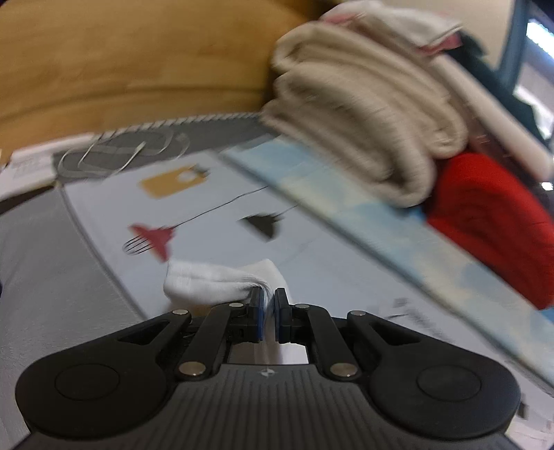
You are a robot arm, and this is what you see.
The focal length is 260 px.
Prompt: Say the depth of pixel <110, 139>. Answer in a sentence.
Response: Seen from the camera, pixel <110, 139> lies at a depth of 19.1 inches.

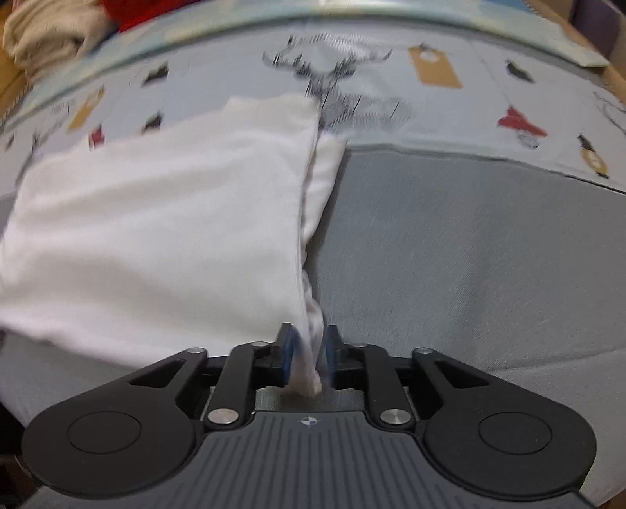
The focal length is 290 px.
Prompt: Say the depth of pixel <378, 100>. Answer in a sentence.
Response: Seen from the camera, pixel <378, 100> lies at a depth of 11.1 inches.

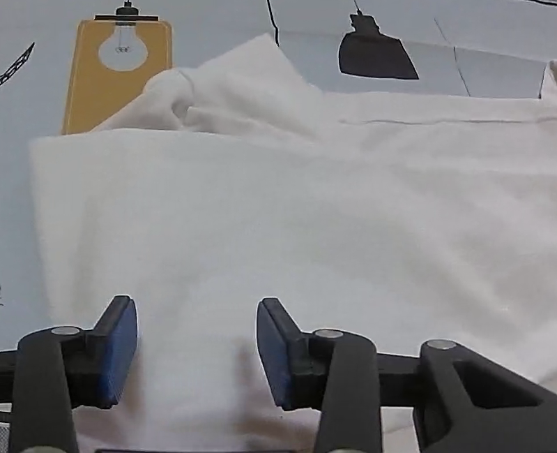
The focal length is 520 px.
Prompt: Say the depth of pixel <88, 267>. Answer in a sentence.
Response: Seen from the camera, pixel <88, 267> lies at a depth of 8.5 inches.

